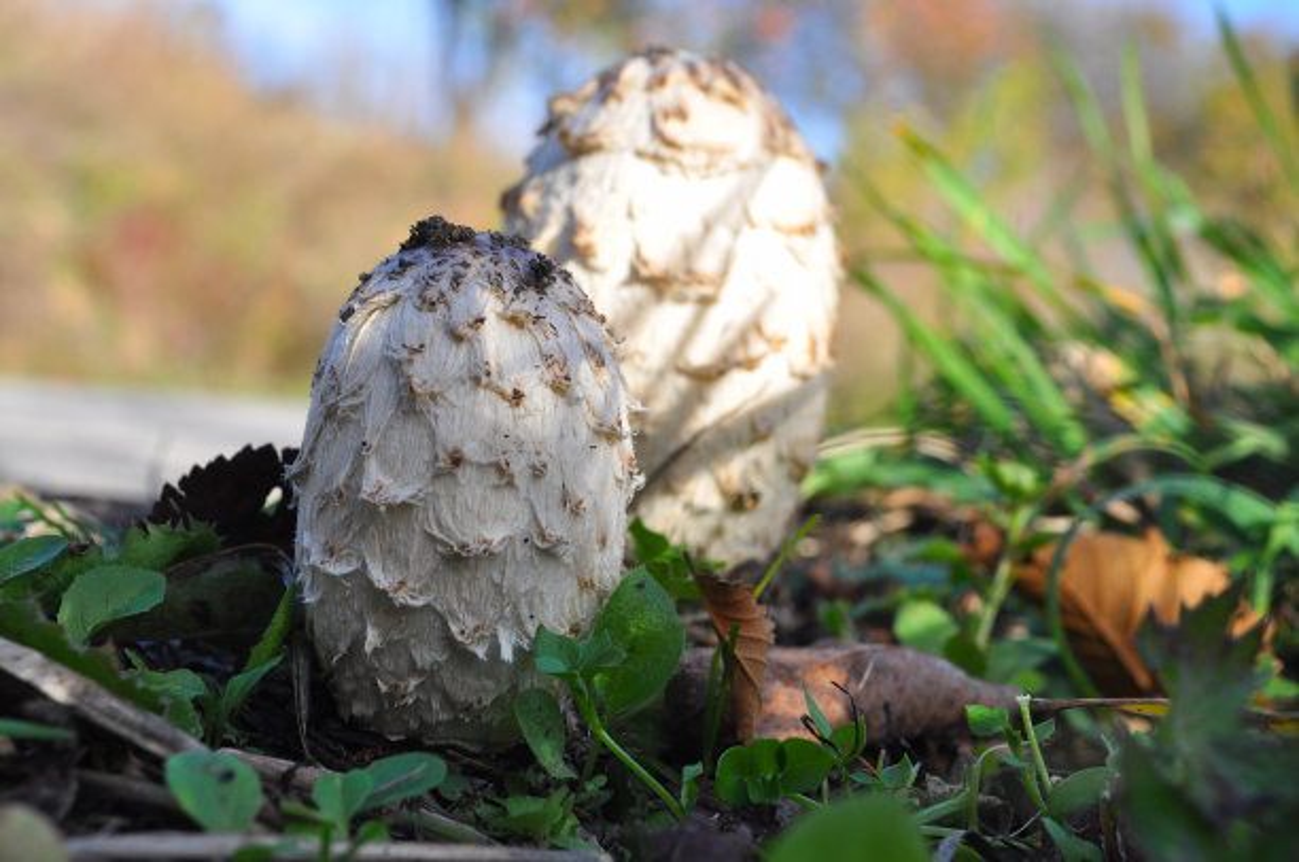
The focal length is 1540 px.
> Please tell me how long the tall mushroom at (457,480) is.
8.1 cm.
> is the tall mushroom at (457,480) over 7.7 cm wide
No.
